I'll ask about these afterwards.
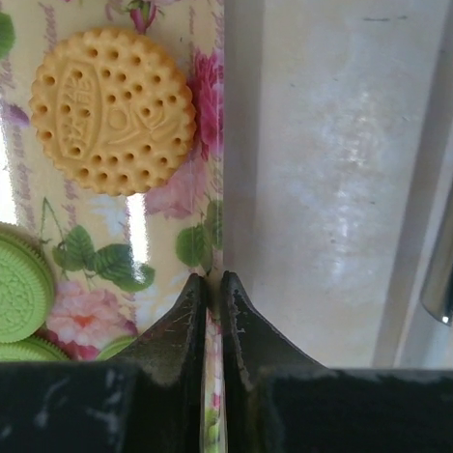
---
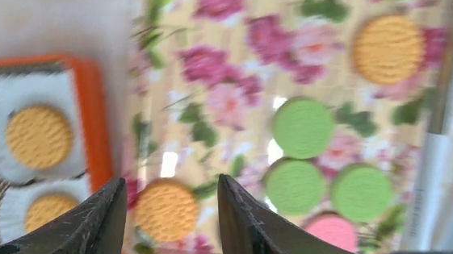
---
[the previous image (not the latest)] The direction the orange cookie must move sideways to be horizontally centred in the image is right.
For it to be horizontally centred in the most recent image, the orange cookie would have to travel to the left.
